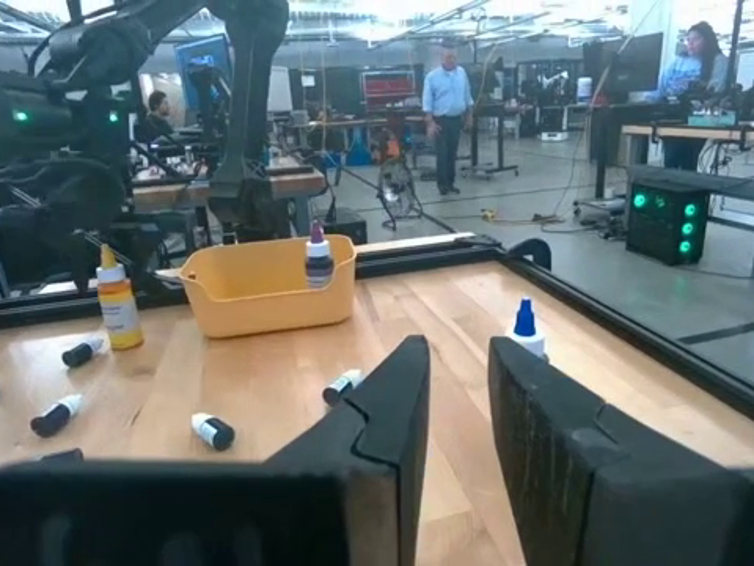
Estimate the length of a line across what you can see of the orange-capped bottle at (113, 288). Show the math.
True size ≈ 12.1 cm
Edge pixels: (103, 244), (128, 348)
Apparent size = √((128 - 103)² + (348 - 244)²) = 107 px
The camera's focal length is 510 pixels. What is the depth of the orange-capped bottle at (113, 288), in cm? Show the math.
Depth = focal length × true size / apparent size = 510 × 12.1 / 107 = 57.7 cm
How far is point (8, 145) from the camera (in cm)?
46.1
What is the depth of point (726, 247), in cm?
363.6
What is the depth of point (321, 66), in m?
4.372
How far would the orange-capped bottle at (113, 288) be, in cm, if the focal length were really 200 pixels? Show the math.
Depth = focal length × true size / apparent size = 200 × 12.1 / 107 = 22.6 cm
